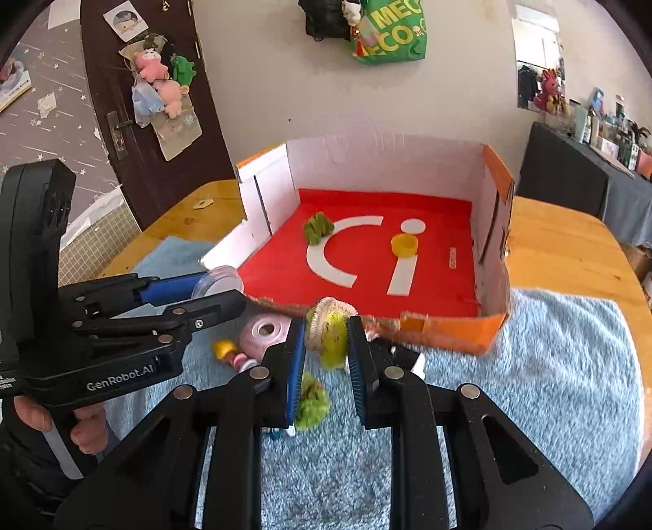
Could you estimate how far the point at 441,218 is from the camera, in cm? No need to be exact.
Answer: 30 centimetres.
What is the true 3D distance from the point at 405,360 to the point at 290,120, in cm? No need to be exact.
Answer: 144 centimetres.
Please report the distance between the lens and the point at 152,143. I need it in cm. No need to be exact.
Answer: 99 centimetres.
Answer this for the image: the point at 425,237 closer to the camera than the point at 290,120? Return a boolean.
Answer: True
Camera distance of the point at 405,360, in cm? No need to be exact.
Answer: 15 centimetres.
